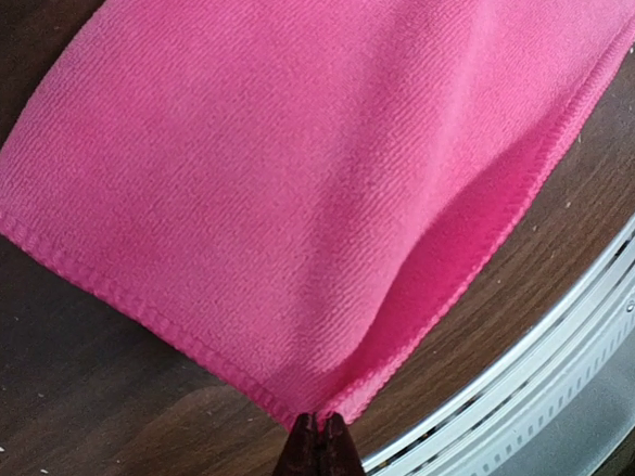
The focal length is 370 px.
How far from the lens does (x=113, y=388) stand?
109 mm

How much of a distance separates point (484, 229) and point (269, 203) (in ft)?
0.284

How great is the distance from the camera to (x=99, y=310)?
10.0cm

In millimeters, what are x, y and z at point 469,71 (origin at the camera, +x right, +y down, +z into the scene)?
(52, -57, 108)

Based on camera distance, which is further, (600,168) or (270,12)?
(600,168)

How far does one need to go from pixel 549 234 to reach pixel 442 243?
0.233 ft

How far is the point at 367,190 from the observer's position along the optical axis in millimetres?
103

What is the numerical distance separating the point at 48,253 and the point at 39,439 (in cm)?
9.1

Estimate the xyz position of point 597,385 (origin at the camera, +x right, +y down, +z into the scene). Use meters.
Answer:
(0.260, 0.136, 0.251)

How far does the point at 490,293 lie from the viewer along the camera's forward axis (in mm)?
152

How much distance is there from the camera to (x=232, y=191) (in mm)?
98

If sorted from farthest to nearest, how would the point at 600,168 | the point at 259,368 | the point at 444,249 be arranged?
the point at 600,168
the point at 444,249
the point at 259,368

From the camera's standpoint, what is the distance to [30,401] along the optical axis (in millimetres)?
100

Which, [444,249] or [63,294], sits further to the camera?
[444,249]

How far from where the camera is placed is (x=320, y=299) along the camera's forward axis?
108 mm

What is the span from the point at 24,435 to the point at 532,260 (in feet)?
0.796

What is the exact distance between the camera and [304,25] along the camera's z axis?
0.087 m

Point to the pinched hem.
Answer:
(327, 408)
